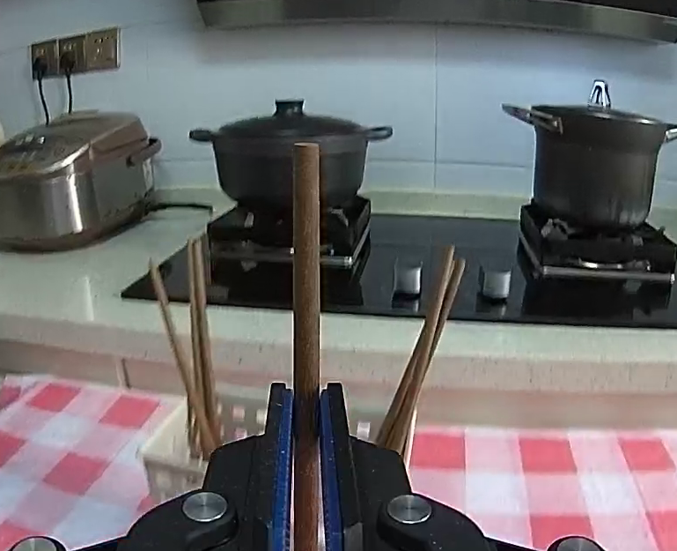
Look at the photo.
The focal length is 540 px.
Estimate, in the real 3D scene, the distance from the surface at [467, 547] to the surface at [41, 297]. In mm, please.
It's about 700 millimetres.
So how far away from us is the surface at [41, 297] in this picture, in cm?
It's roughly 64.0 centimetres from the lens.
